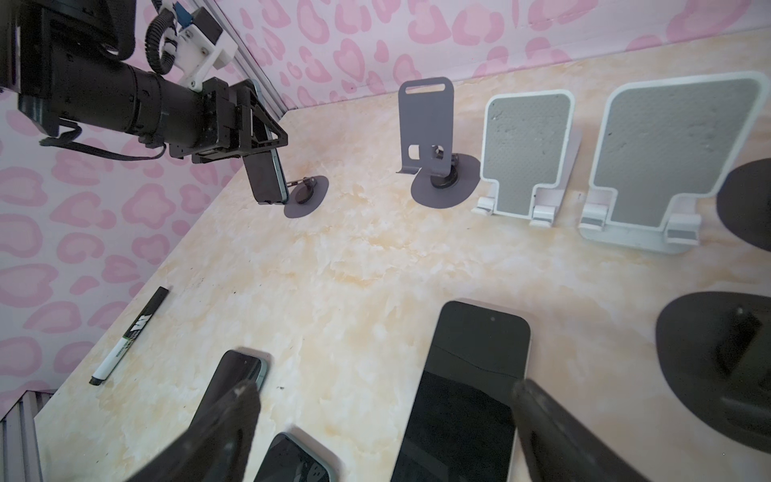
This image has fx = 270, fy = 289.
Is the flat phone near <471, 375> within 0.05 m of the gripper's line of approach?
no
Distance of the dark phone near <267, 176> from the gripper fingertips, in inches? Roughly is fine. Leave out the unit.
14
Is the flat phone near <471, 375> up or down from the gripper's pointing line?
down
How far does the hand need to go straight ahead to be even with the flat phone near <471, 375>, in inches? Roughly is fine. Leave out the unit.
3
